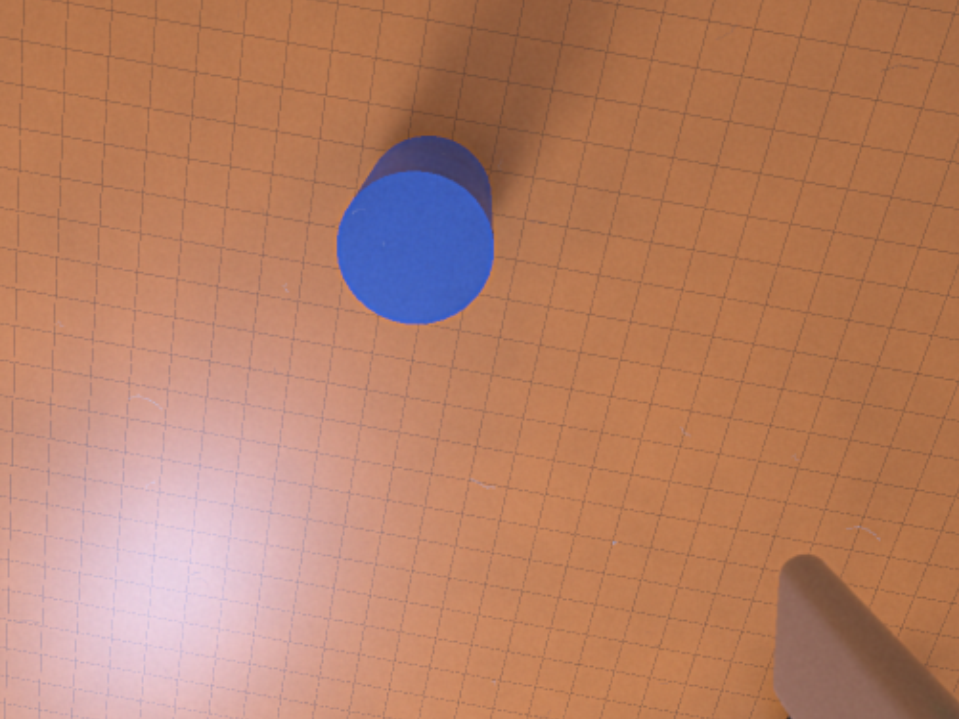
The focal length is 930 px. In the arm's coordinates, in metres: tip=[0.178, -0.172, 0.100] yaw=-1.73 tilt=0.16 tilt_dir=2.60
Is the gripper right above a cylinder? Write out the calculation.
Cylinder: pixel (420, 232)
Where the gripper would land: (423, 255)
Gap right in the image ≈ -0.001 m
Gap up in the image ≈ 0.006 m
Image right, in the arm's axes = (cos(yaw), sin(yaw)) = (cos(-1.73), sin(-1.73)) = (-0.159, -0.987)
Image up, in the arm's axes = (-sin(yaw), cos(yaw)) = (0.987, -0.159)
Move = gap right * image right + gap up * image up = -0.001 * (-0.159, -0.987) + 0.006 * (0.987, -0.159) = (0.006, 0.000) m
Goal = tip + move = (0.178, -0.172) + (0.006, 0.000) = (0.184, -0.172) m
Length of the move = sqrt(0.006^2 + 0.000^2) = 0.006 m
Lined up (within 0.02 m)? 0.006 < 0.02, so yes
